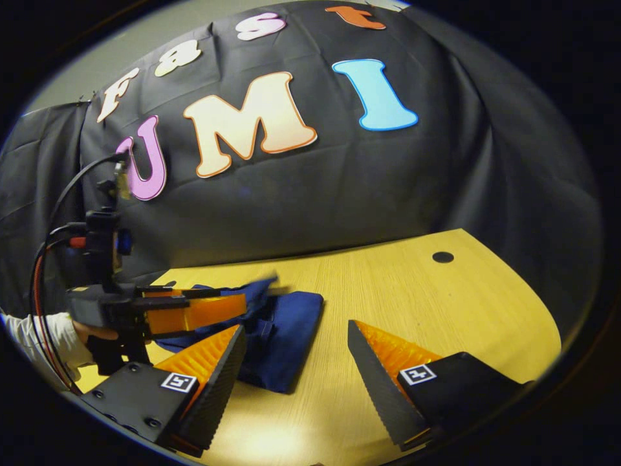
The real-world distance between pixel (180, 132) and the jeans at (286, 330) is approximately 68 centimetres.
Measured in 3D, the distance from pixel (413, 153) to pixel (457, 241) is 29 centimetres.
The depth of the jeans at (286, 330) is 31 centimetres.
